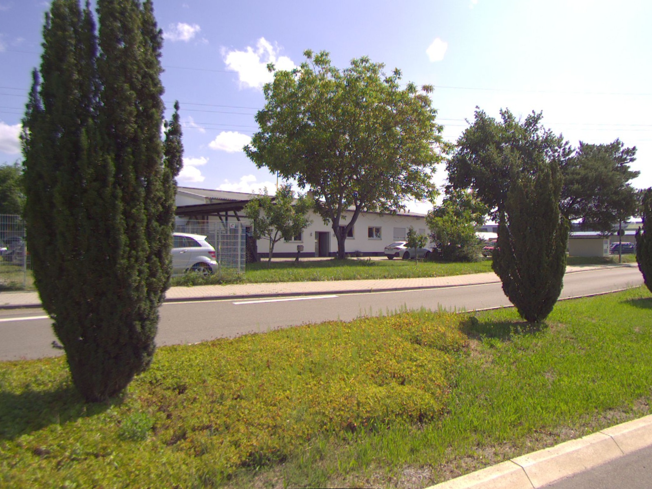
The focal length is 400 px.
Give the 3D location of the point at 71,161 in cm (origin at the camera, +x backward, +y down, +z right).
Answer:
(-302, -59, -187)

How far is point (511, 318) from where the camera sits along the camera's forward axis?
26.0 feet

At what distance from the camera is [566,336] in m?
6.15

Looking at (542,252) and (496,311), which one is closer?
(542,252)

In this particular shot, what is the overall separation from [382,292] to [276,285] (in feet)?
10.8

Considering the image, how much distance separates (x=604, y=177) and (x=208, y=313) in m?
34.6

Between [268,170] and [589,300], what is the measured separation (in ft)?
67.9

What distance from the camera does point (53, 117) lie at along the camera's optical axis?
115 inches

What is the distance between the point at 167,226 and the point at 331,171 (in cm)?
2252

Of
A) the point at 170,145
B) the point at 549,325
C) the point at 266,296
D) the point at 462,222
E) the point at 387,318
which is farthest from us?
the point at 462,222

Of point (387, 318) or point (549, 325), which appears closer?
point (387, 318)

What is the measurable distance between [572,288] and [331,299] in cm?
876

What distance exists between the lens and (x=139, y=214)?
127 inches

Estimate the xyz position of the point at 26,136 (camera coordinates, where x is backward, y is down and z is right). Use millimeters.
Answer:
(-2900, -731, -2103)

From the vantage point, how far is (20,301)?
8.71 meters

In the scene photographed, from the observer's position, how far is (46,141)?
2939 mm

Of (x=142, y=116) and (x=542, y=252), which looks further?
(x=542, y=252)

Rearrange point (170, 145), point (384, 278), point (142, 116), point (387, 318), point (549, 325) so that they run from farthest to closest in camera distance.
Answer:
point (384, 278) > point (549, 325) > point (387, 318) > point (170, 145) > point (142, 116)

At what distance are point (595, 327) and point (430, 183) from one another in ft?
53.2

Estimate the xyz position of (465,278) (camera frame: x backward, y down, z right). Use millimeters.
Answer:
(-15911, 1304, 5615)

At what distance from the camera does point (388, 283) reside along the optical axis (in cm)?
1333

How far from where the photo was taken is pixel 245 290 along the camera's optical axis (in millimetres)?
11128

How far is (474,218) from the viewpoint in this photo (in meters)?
30.2
